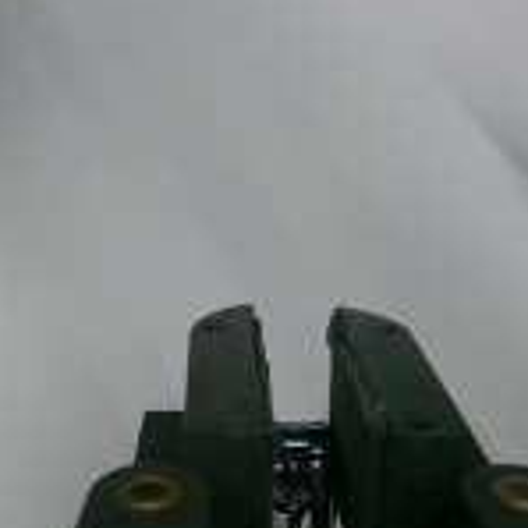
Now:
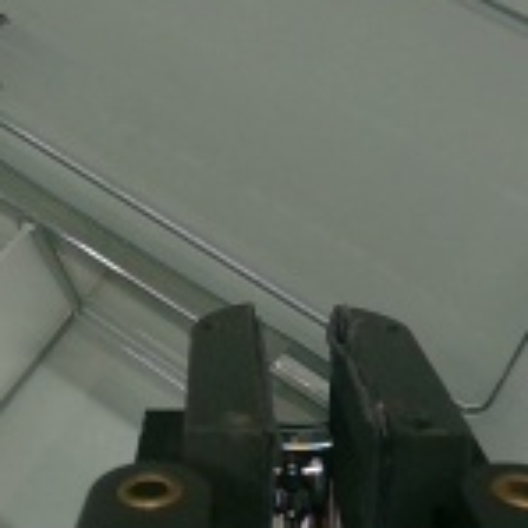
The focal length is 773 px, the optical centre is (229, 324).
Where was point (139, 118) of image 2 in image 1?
out of view
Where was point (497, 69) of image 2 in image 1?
out of view
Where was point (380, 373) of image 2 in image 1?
on the gripper
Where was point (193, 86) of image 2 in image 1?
out of view
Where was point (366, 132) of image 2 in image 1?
out of view
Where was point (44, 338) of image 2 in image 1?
out of view
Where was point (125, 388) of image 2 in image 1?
out of view
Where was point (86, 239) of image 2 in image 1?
out of view
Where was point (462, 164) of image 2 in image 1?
out of view
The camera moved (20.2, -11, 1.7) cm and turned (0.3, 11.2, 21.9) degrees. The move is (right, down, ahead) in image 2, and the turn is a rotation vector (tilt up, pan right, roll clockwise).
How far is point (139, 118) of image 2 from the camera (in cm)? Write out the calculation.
Match in image 1: out of view, so can't triangulate
Depth by eye ≈ 18.8 cm
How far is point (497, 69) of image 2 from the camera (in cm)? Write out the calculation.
Match in image 1: out of view, so can't triangulate
Depth by eye ≈ 19.1 cm
